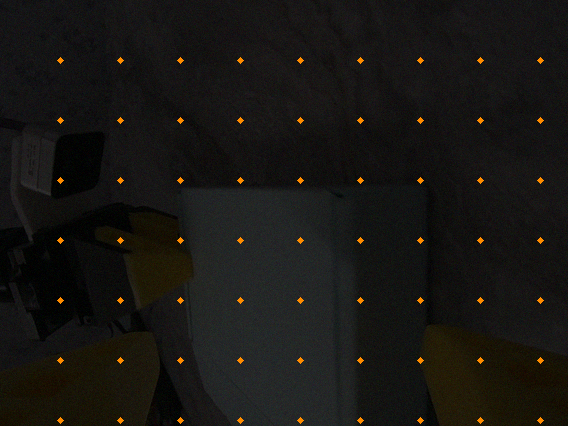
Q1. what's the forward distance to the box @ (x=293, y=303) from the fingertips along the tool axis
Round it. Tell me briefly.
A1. Close to 3 centimetres.

